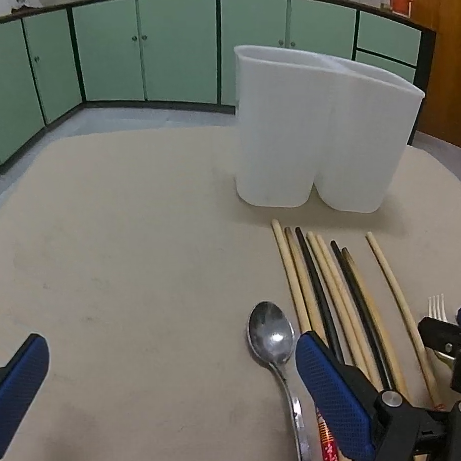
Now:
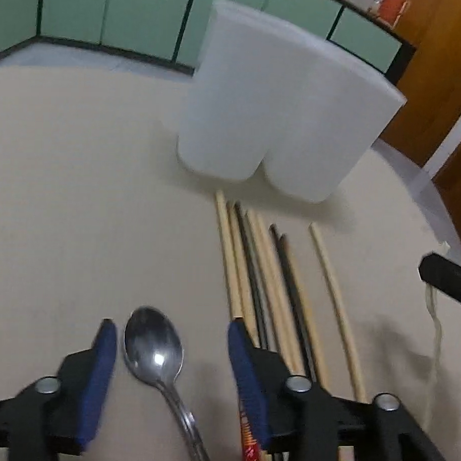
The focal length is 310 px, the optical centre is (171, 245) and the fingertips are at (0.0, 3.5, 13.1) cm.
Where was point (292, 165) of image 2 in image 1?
[341, 183]
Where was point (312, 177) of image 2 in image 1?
[361, 190]
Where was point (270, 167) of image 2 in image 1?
[322, 189]
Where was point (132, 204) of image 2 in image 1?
[203, 242]
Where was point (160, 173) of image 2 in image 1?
[226, 214]
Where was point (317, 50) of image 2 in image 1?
[334, 70]
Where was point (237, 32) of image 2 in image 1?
[261, 72]
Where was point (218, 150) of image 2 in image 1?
[272, 183]
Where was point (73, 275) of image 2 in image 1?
[161, 306]
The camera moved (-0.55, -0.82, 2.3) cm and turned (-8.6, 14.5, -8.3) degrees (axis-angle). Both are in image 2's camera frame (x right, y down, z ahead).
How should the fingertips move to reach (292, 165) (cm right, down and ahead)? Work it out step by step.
Same point in image 1: (341, 183)
Lens distortion: too large to triangulate
Depth by eye ≈ 22.4 cm
Right of the camera ≈ 9.5 cm
Down from the camera ≈ -6.2 cm
Offset = (right, down, depth) − fingertips = (9.5, -6.2, 22.4) − (0.0, 3.5, 13.1) = (9.5, -9.7, 9.3) cm
Between the fingers? no
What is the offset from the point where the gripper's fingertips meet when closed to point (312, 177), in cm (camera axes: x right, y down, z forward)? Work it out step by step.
Same point in image 1: (361, 190)
Lens distortion: too large to triangulate
Depth by eye ≈ 22.6 cm
Right of the camera ≈ 11.3 cm
Down from the camera ≈ -5.4 cm
Offset = (right, down, depth) − fingertips = (11.3, -5.4, 22.6) − (0.0, 3.5, 13.1) = (11.3, -8.9, 9.5) cm
Between the fingers? no
